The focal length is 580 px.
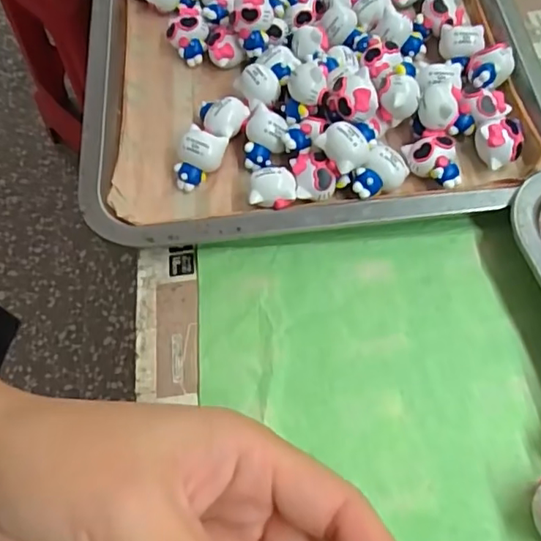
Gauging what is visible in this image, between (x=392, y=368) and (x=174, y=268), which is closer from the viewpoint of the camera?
(x=392, y=368)

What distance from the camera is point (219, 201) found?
316 mm

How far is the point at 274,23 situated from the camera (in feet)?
1.124

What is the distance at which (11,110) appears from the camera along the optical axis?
147.3 centimetres

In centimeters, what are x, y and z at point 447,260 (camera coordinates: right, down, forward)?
(9.1, -0.6, 29.3)

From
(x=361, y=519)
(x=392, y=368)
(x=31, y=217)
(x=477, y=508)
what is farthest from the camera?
(x=31, y=217)

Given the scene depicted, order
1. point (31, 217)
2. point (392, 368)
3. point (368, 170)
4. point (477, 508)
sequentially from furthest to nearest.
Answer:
1. point (31, 217)
2. point (368, 170)
3. point (392, 368)
4. point (477, 508)

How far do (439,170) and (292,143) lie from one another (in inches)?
3.09

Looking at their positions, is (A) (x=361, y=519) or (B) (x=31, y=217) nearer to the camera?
(A) (x=361, y=519)

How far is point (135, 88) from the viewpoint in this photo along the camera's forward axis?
1.162ft

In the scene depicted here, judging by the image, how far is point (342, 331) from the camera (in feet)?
0.909

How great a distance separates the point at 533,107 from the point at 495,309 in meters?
0.125

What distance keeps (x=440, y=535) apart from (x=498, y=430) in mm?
50

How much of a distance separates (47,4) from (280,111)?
80.2cm

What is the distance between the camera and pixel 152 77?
35.8cm

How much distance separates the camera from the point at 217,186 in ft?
1.051

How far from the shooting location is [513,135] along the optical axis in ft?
0.971

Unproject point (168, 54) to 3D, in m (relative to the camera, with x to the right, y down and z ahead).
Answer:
(-0.066, -0.140, 0.366)

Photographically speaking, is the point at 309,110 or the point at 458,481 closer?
the point at 458,481

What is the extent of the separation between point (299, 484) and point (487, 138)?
0.703ft

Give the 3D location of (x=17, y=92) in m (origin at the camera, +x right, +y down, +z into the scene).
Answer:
(-0.659, -0.465, 1.489)

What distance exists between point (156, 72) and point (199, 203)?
103 mm

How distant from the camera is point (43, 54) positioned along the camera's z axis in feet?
4.230
